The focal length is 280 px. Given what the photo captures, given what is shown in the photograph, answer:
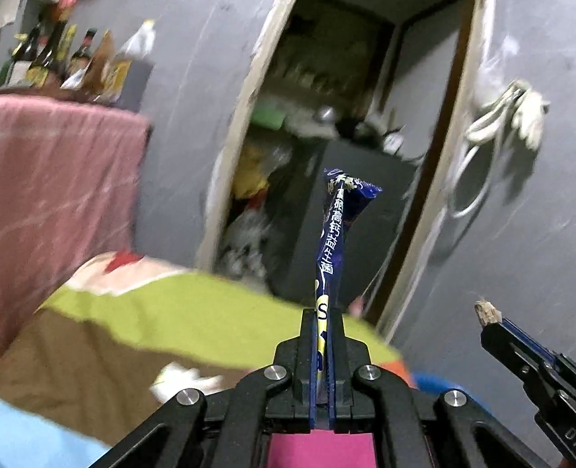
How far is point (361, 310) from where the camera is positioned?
1173mm

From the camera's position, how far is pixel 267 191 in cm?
177.9

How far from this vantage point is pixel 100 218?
45.2cm

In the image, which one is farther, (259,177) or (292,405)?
(259,177)

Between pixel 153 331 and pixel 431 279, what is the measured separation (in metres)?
0.974

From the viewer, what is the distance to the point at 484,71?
26.46 inches

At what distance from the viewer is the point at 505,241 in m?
0.678

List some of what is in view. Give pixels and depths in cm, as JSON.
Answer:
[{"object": "blue wrapper", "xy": [339, 231], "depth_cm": 13.2}]

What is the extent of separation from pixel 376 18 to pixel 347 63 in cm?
52.5

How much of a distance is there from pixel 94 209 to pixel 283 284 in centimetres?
98.5

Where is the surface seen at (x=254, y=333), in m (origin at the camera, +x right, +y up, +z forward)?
(-0.045, -0.127, 0.343)

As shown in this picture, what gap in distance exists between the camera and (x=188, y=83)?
0.641m

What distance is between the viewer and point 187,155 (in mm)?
708

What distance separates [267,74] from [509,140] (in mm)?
1616

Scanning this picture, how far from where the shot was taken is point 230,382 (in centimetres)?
26.0

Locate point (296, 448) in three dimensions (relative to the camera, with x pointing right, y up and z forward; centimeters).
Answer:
(0.2, -18.9, 19.4)

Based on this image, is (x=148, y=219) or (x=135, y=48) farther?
(x=148, y=219)

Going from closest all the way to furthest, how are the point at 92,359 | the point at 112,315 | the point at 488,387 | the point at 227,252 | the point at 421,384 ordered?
the point at 92,359, the point at 112,315, the point at 421,384, the point at 488,387, the point at 227,252
